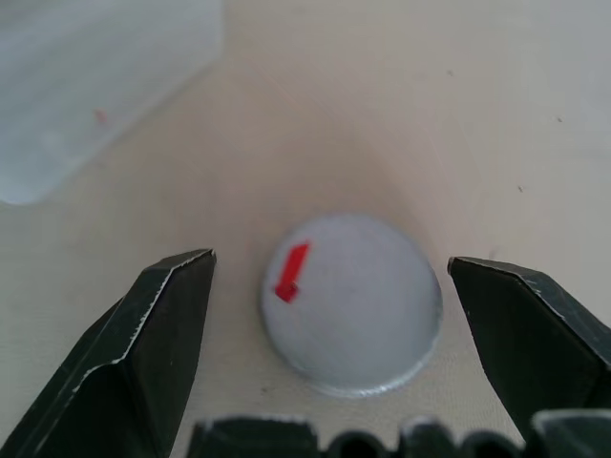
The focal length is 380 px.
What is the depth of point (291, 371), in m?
0.10
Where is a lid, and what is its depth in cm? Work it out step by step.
Pixel: (352, 301)
Opposite edges: (280, 244), (424, 363)
Span in the image = √((424 − 280)² + (363 − 244)²) = 187 px
Actual span ≈ 5.0 cm
Depth = focal length × actual span ÷ span in the image = 380 × 5.0 ÷ 187 = 10.2 cm
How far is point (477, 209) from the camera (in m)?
0.13
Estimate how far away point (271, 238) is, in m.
0.11
